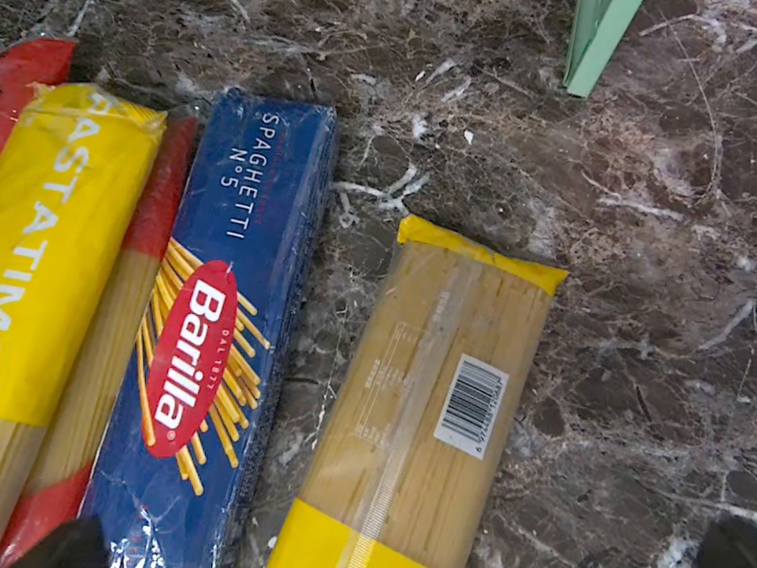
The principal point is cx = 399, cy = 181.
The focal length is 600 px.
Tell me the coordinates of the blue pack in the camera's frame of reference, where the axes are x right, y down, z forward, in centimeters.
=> (-9.3, 9.9, 25.2)
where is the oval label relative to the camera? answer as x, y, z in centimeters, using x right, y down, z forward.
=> (-9.4, 6.2, 26.8)
